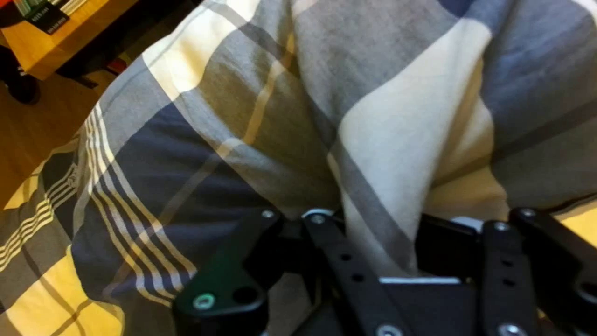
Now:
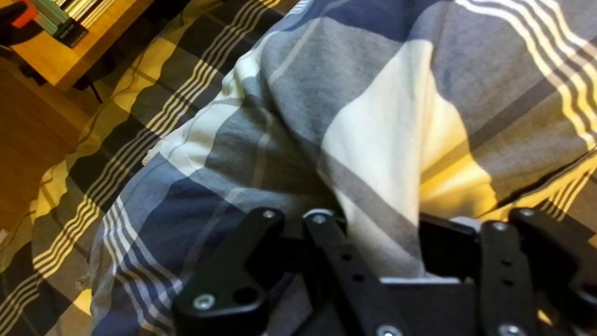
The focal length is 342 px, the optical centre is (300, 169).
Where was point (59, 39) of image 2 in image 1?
[34, 24]
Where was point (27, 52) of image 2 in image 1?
[12, 36]
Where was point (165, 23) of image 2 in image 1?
[171, 23]
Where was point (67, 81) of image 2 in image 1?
[42, 69]
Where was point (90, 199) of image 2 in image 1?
[50, 200]
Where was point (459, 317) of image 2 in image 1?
on the gripper
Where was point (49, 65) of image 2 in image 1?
[27, 50]
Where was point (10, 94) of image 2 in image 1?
[78, 93]
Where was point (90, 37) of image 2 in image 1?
[69, 24]
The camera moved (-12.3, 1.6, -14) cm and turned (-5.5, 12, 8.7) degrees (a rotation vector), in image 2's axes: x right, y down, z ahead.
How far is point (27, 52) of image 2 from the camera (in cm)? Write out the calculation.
In image 1: (12, 36)
Lens distortion: small
With the camera's turn undone = (12, 36) rotated by (5.5, -12, -8.7) degrees = (-186, 22)
Parallax in x = -186 − 27 = -213 px
Pixels from centre = -186 − 300 = -486 px
Depth = (focal length × move right − pixels from centre × move ahead) / parallax = (342 × (-12.3) − (-486) × (-14)) / (-213) = (-4206.6 − 6804) / (-213) = -11010.6 / (-213) = 51.7 cm
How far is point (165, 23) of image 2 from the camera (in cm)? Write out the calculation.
In image 1: (171, 23)
Lens distortion: small
With the camera's turn undone = (171, 23) rotated by (5.5, -12, -8.7) degrees = (43, -7)
Parallax in x = 43 − 165 = -122 px
Pixels from centre = 43 − 300 = -257 px
Depth = (focal length × move right − pixels from centre × move ahead) / parallax = (342 × (-12.3) − (-257) × (-14)) / (-122) = (-4206.6 − 3598) / (-122) = -7804.6 / (-122) = 64.0 cm
